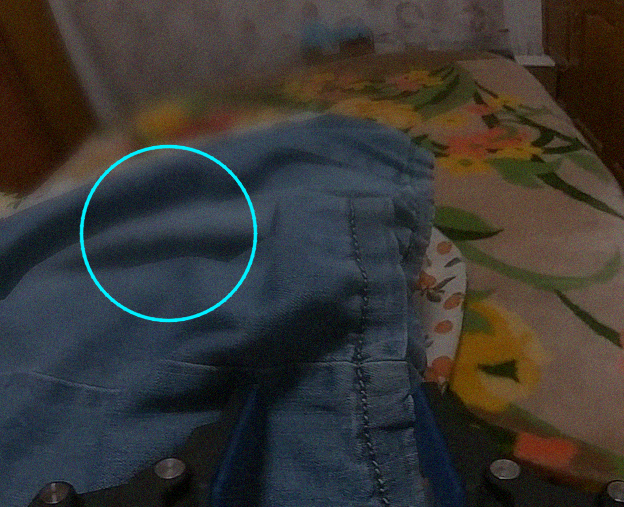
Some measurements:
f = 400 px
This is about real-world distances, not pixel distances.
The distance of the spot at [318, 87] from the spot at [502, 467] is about 111.9 centimetres.
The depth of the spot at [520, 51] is 164.1 centimetres.
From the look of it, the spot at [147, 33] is 177.6 centimetres from the camera.
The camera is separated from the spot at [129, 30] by 177.0 centimetres.
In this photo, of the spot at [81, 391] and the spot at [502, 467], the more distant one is the spot at [81, 391].
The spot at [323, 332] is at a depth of 13.5 centimetres.
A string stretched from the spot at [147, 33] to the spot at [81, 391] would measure 217.0 centimetres.
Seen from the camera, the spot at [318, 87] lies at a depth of 107.0 centimetres.
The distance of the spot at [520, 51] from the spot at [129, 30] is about 194.1 centimetres.
